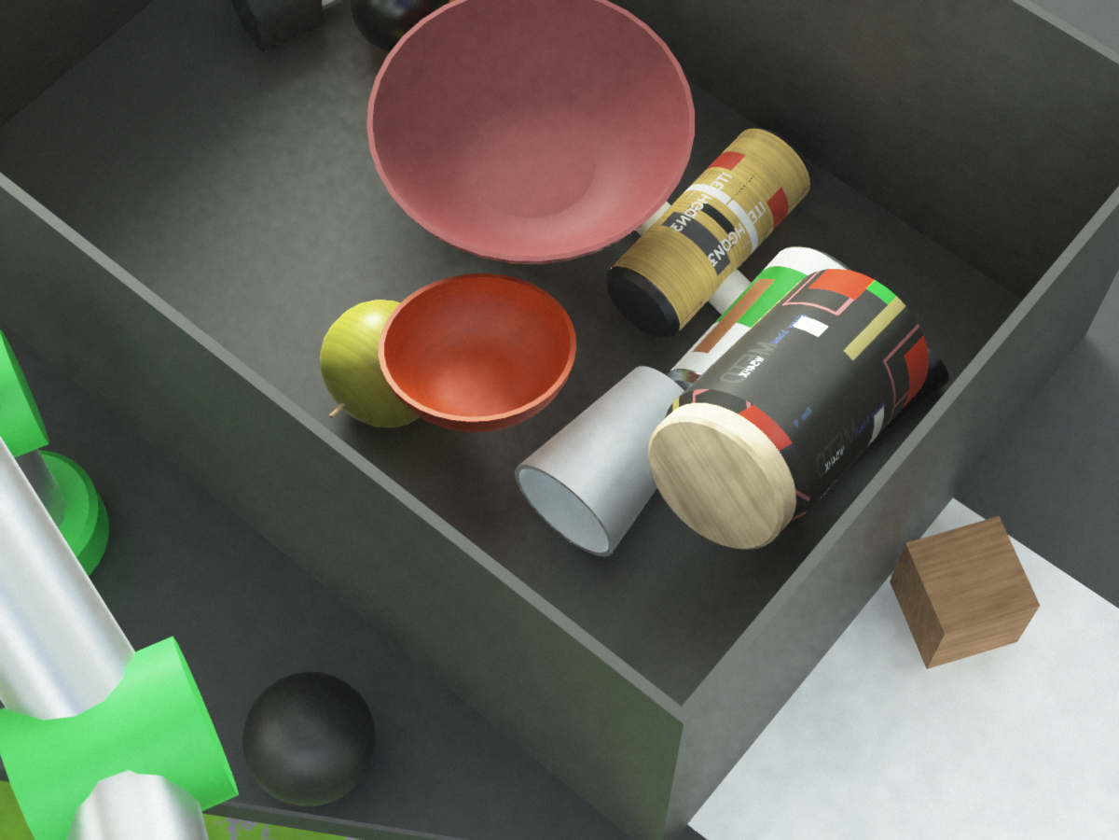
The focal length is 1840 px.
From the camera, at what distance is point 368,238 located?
1100 mm

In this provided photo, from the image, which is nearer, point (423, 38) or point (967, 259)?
point (423, 38)

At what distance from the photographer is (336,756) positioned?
0.897 metres

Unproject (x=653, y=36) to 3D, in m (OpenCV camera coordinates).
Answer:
(0.051, -0.209, 1.002)

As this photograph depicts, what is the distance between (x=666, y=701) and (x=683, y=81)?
1.271ft

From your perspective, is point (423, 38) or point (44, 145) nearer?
point (423, 38)

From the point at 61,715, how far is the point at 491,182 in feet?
1.573

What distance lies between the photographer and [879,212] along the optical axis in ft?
3.634

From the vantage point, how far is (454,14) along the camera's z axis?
1.012m

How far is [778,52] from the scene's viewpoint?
1068 mm

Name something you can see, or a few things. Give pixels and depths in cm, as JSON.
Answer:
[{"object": "cube", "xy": [963, 592], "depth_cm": 94.1}]

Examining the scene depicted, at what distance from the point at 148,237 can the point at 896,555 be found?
0.479 m

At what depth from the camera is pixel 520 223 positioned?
3.287 ft

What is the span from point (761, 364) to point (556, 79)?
0.252 m

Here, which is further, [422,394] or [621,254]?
[621,254]

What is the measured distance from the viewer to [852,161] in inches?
43.12

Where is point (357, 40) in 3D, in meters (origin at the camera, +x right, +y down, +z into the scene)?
(-0.128, -0.241, 1.168)

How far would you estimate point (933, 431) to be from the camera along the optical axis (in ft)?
2.658
